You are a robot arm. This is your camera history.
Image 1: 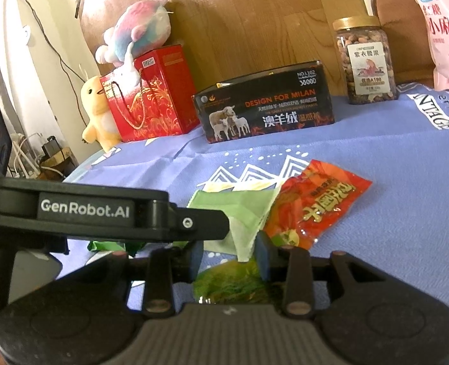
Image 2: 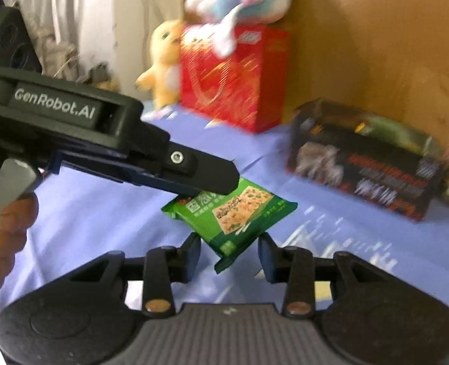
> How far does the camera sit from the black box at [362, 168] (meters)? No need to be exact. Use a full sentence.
The black box at [362, 168] is at a depth of 0.25 metres.
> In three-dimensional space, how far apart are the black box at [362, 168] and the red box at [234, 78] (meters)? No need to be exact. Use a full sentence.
The straight-line distance between the black box at [362, 168] and the red box at [234, 78] is 0.27 metres.
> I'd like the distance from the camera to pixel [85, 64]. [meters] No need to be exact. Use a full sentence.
The camera's distance to pixel [85, 64] comes out to 0.73 metres.
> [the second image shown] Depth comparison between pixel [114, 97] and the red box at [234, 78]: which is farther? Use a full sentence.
Comparing how far pixel [114, 97] and the red box at [234, 78] are from the camera, the farther is the red box at [234, 78].
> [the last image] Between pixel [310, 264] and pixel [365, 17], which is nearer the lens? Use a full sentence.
Comparing pixel [365, 17] and pixel [310, 264], the smaller distance from the camera belongs to pixel [310, 264].
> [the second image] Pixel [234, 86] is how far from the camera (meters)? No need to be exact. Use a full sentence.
Pixel [234, 86] sits 0.41 metres from the camera.
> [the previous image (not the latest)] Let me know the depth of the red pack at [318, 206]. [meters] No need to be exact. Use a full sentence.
Along the camera's viewing axis, the red pack at [318, 206] is 0.16 metres out.
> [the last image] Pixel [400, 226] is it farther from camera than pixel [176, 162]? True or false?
True
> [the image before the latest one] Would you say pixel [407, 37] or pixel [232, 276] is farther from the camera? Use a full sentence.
Of the pair pixel [407, 37] and pixel [232, 276], the one farther out is pixel [407, 37].
